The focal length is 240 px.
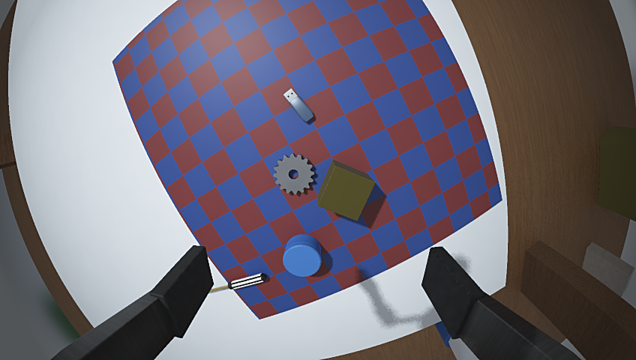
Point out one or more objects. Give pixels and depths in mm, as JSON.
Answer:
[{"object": "block", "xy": [345, 190], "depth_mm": 241}, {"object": "screwdriver", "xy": [243, 282], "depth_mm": 308}, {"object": "cylinder", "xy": [302, 256], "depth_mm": 274}, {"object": "gear", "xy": [290, 181], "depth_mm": 278}, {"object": "plug", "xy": [298, 105], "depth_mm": 259}]

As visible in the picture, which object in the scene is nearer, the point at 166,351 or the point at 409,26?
the point at 409,26

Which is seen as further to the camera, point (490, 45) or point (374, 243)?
point (490, 45)

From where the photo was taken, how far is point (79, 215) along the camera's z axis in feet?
1.006

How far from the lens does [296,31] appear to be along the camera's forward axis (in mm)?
246

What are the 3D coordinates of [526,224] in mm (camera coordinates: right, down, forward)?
(1543, 331, 1269)

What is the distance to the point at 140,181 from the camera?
289 mm

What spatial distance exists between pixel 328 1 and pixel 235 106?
0.574ft

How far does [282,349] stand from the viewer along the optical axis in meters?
0.359

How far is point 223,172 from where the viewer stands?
0.934 ft

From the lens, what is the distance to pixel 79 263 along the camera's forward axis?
33.6 cm

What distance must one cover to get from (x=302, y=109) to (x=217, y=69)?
121 millimetres

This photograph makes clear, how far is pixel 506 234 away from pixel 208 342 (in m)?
0.586

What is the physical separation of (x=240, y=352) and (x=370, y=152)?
1.436ft

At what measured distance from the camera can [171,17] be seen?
235mm

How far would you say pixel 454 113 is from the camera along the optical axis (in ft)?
0.870

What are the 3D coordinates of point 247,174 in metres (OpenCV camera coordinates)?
(-0.086, -0.007, 0.285)
